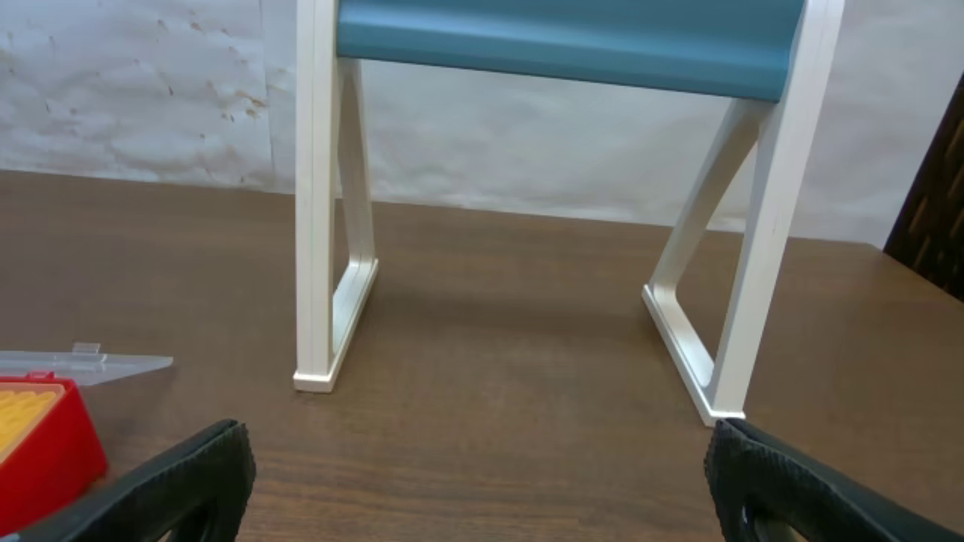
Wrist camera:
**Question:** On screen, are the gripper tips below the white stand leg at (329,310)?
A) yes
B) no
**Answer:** A

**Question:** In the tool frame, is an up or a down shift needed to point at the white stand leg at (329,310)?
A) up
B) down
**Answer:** B

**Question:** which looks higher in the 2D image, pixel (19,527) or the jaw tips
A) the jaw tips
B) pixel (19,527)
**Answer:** A

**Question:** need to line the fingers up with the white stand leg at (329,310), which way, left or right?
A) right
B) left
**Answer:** B

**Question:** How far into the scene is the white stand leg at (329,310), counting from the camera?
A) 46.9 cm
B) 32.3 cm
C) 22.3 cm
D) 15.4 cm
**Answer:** B

